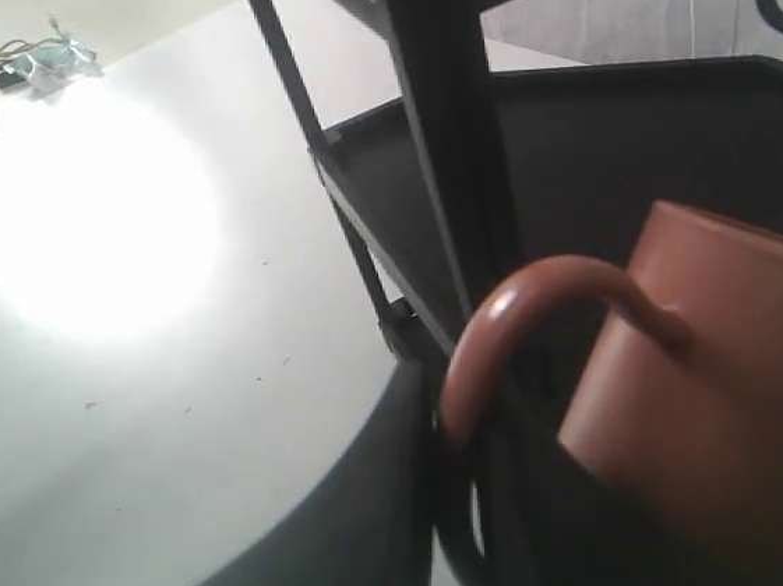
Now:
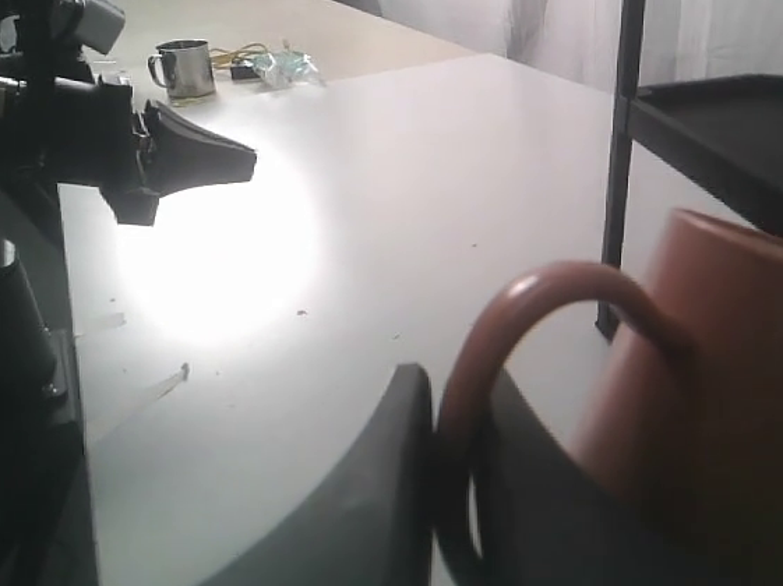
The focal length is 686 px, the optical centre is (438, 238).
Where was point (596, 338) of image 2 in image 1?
[381, 352]
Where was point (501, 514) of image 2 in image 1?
on the gripper
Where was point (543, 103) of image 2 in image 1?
[334, 45]
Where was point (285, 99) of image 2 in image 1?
[58, 104]
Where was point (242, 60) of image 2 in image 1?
[2, 65]
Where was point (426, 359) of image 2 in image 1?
[217, 428]
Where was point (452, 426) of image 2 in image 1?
on the gripper
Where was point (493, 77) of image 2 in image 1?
[283, 18]
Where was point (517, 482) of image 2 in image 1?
on the gripper
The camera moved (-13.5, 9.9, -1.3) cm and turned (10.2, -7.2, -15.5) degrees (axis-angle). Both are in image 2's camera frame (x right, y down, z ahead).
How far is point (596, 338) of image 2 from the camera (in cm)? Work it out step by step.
In image 1: (381, 352)
Lens distortion: small
Corrected for the turn = (381, 352) rotated by (-10.2, 7.2, 15.5) degrees = (419, 472)
Disparity in x = 419 - 596 = -177 px
Pixels from centre = 419 - 438 = -19 px
Depth = (focal length * move right - pixels from centre * move ahead) / disparity = (686 * (-13.5) - (-19) * (-1.3)) / (-177) = (-9261 - 24.7) / (-177) = -9285.7 / (-177) = 52.5 cm
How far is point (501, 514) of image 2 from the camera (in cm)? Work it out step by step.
In image 1: it moves with the camera, so can't triangulate
Depth ≈ 7.4 cm
